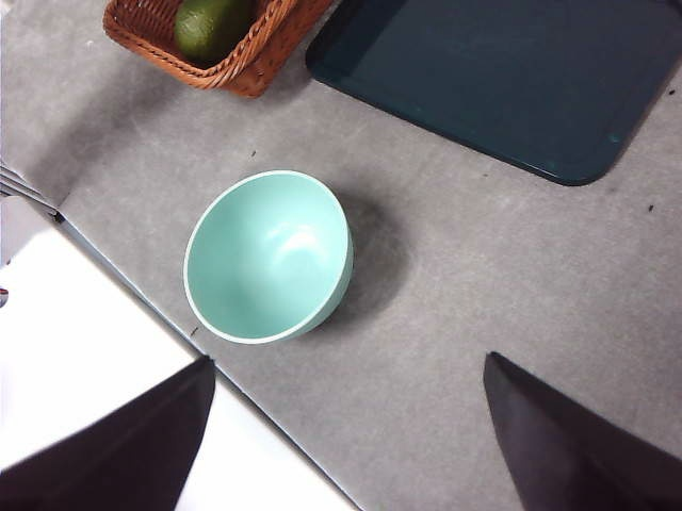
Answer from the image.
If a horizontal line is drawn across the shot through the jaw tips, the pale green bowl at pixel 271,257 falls above it.
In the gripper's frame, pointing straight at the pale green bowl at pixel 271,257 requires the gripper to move down.
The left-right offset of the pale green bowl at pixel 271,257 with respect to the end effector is 61 millimeters to the left.
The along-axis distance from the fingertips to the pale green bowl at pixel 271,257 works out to 240 millimeters.
